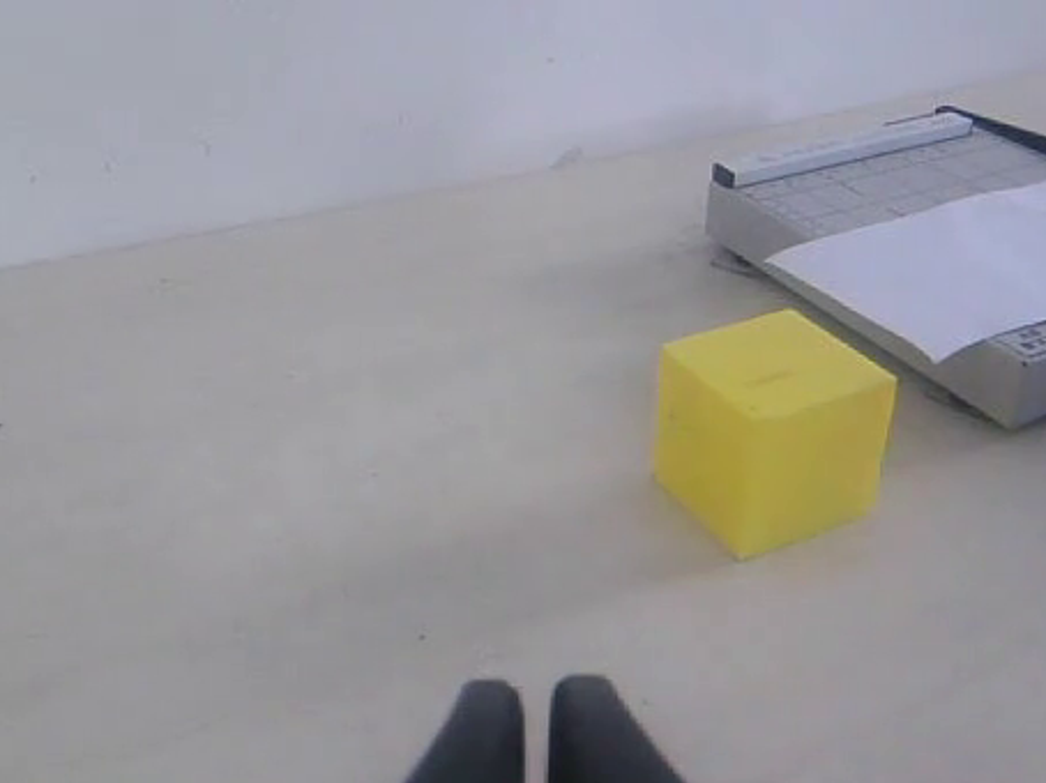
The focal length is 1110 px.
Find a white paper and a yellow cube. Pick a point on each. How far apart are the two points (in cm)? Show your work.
White paper: pixel (954, 275), depth: about 49.8 cm
Yellow cube: pixel (770, 413), depth: about 36.9 cm
Gap in the image plane: about 13.1 cm
Depth gap = 49.8 - 36.9 = 12.9 cm
Total distance = sqrt(gap in the image plane^2 + depth gap^2) = sqrt(13.1^2 + 12.9^2) = 18.4 cm
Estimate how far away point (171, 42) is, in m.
0.577
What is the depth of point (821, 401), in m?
0.376
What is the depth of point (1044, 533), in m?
0.413
